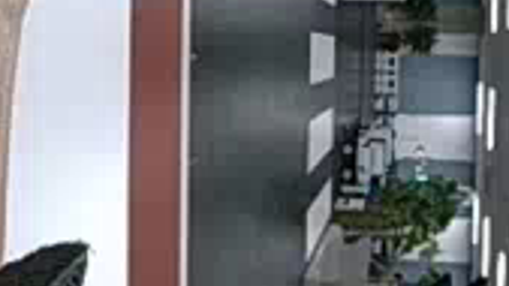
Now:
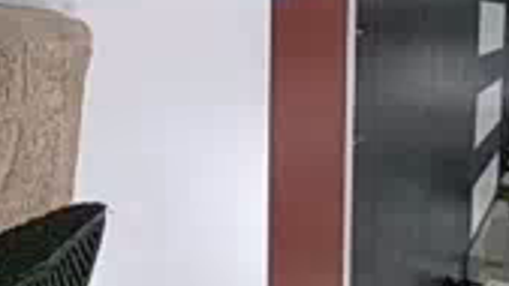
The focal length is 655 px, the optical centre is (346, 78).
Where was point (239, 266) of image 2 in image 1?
[108, 183]
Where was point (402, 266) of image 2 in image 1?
out of view
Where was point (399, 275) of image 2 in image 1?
out of view
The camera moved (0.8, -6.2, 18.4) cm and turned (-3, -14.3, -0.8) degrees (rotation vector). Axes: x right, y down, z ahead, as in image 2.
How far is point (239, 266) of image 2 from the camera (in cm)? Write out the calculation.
Same point in image 1: (108, 183)
Lens distortion: small
Without the rotation = (108, 183) rotated by (3, 14.3, 0.8) degrees = (281, 141)
Parallax in y = 141 - 266 = -125 px
Pixels from centre = 141 - 78 = 63 px
Depth = (focal length * move down - pixels from centre * move ahead) / parallax = (655 * (-6.2) - 63 * 18.4) / (-125) = (-4061 - 1159.2) / (-125) = -5220.2 / (-125) = 41.8 cm
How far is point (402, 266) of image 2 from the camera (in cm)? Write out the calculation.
Same point in image 1: out of view, so can't triangulate
Depth by eye ~ 417.7 cm
